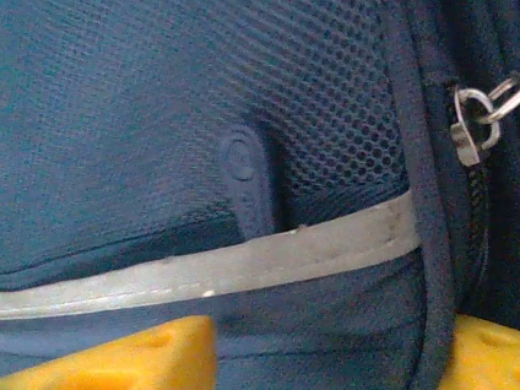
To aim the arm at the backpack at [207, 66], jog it 2.4 centimetres to the left and 4.6 centimetres up.
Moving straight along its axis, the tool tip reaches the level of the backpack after 2.9 centimetres.
